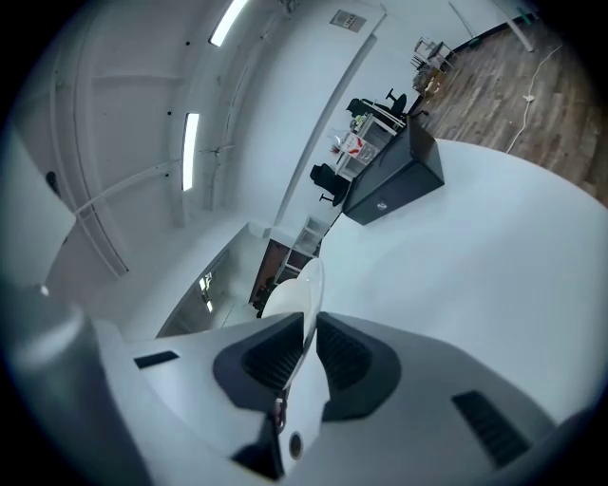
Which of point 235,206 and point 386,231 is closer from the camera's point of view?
point 386,231

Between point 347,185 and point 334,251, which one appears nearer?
point 334,251

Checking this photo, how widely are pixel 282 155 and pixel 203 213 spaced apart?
235.4 cm

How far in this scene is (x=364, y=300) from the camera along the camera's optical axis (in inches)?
9.51

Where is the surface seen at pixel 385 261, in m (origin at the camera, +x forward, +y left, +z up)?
(0.240, -0.135, -0.036)

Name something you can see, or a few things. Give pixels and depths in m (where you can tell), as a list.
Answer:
- black box (394,181): 0.210 m
- plate (302,295)

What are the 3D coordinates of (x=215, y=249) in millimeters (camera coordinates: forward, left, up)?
(2649, 1960, -155)

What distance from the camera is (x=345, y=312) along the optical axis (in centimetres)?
27.4

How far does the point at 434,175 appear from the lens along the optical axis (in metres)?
0.163

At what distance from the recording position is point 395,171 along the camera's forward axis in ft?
0.656

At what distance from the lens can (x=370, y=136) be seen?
2.180 m

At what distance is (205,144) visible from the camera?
2.019 meters

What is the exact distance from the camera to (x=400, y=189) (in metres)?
0.218

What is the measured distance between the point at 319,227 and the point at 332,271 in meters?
3.248

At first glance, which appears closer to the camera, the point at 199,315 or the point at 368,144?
the point at 368,144

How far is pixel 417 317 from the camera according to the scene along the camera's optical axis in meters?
0.133

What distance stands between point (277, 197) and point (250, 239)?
5.536 feet

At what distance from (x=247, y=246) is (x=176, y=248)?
220.7 cm
